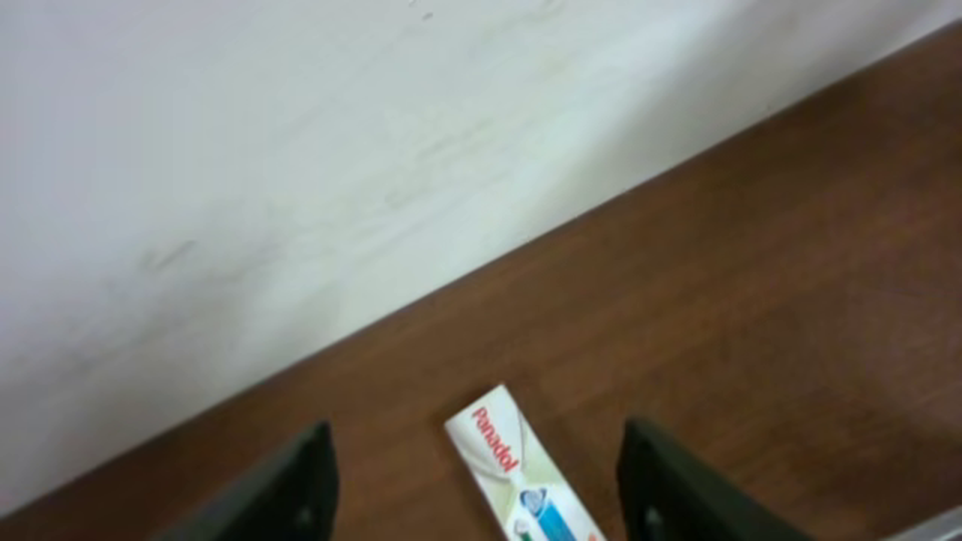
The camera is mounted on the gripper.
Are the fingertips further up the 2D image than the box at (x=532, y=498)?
Yes
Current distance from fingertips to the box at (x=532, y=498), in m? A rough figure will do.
About 0.25m
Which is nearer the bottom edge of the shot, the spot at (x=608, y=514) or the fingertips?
The spot at (x=608, y=514)
